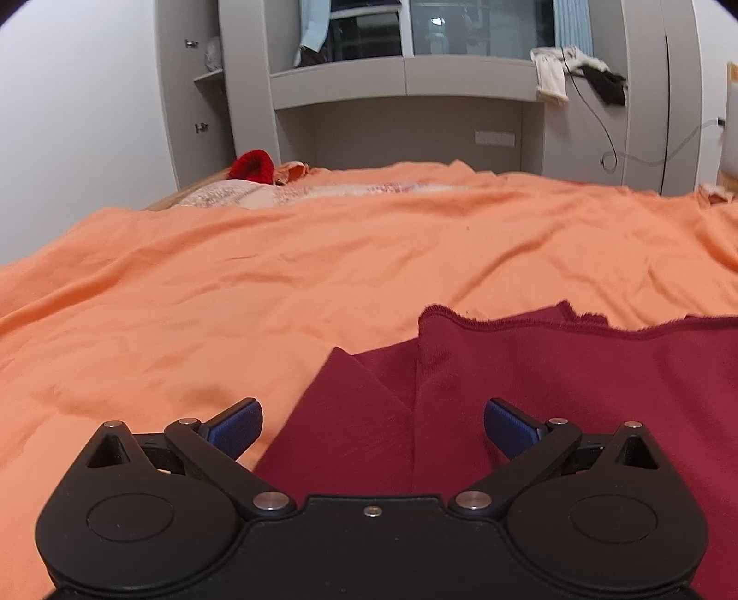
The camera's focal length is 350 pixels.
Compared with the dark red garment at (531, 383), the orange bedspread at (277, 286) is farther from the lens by 16.4 centimetres.
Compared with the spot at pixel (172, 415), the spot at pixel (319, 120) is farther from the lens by 182.9 centimetres.
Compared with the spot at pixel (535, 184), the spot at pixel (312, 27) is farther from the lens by 49.8 centimetres.
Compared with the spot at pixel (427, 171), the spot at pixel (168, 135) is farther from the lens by 39.8 centimetres.
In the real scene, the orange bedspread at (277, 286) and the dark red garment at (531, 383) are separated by 27.0 centimetres, point to point.
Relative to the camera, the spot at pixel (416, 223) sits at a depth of 45.5 centimetres.
